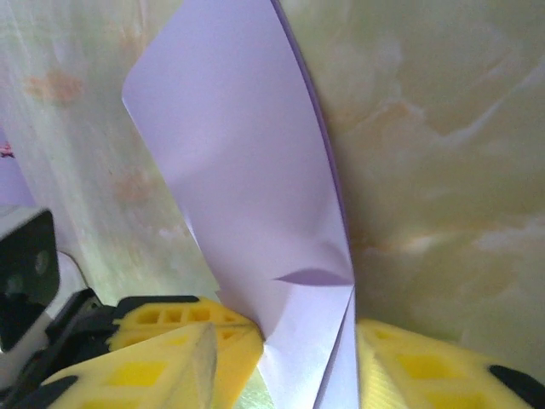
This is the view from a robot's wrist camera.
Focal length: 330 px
checking depth order, the spot at column 456, row 357 or the spot at column 15, row 371 nearer the camera?
the spot at column 456, row 357
checking depth order, the spot at column 378, row 390 or the spot at column 130, row 59 nearer the camera?
the spot at column 378, row 390
checking depth order, the spot at column 66, row 258 or the spot at column 335, row 342 nearer the camera?
the spot at column 335, row 342
Tell me how far into the scene the spot at column 159, row 169 sits, measured from the camera.
about 0.175 m
